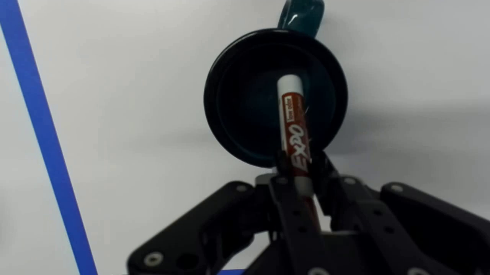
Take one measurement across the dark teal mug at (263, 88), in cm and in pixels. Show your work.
Physical size: about 9.9 cm
Edge pixels: (204, 105), (340, 66)
Size in pixels = sqrt((340 - 204)^2 + (105 - 66)^2) = 141 px
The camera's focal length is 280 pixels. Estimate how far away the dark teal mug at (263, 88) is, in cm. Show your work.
Depth = focal length * physical size / size in pixels = 280 * 9.9 / 141 = 19.7 cm
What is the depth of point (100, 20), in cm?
26.9
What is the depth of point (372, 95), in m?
0.292
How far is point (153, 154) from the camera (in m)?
0.315
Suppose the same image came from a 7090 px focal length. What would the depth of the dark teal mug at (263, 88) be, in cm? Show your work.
Depth = focal length * physical size / size in pixels = 7090 * 9.9 / 141 = 497.8 cm
